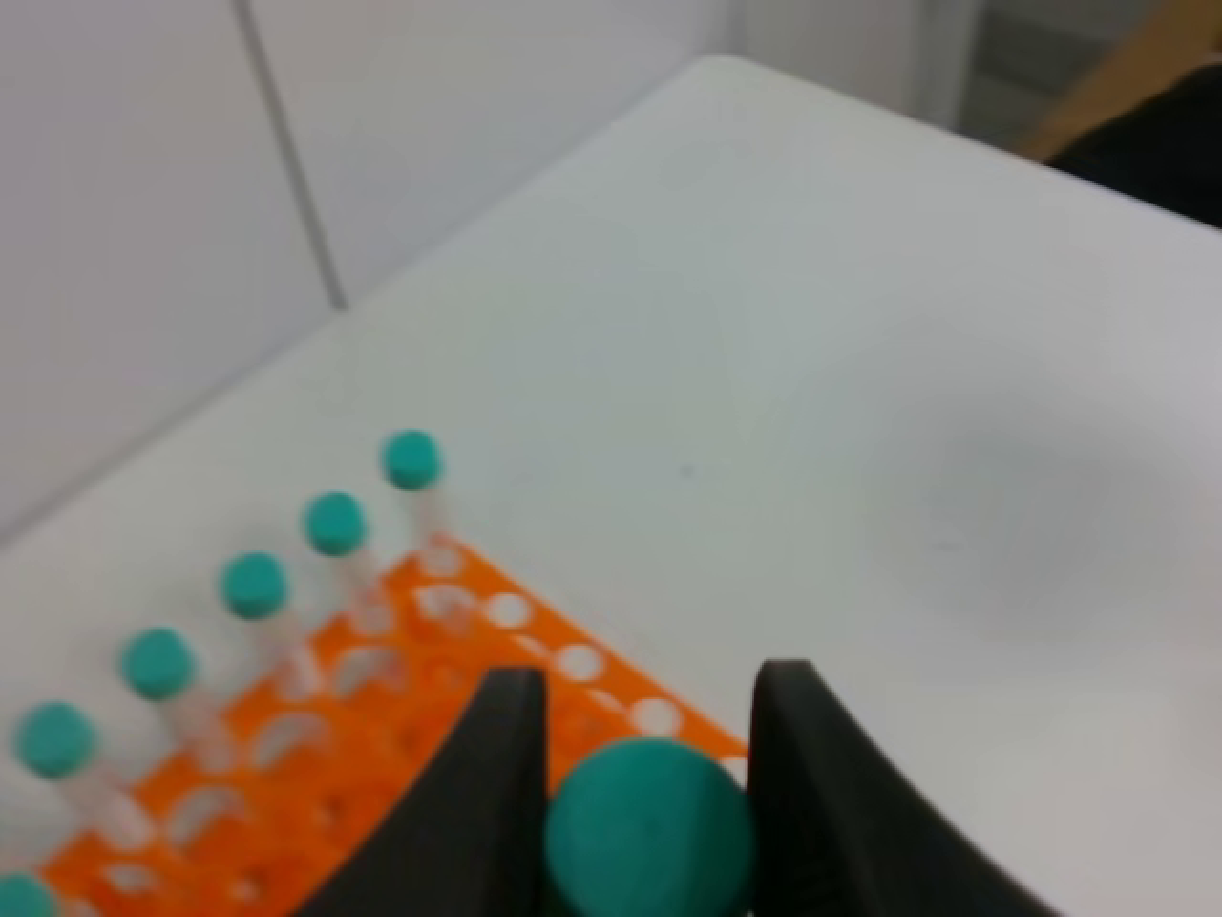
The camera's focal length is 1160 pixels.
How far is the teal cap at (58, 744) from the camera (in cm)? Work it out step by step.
Real size ≈ 2.3 cm
Edges: (27, 713), (81, 767)
Apparent size = sqrt((81 - 27)^2 + (767 - 713)^2) = 76 px
Depth = focal length * real size / apparent size = 1160 * 2.3 / 76 = 35.1 cm
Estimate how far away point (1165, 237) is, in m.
0.621
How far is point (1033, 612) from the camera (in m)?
0.455
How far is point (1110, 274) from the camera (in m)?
0.600
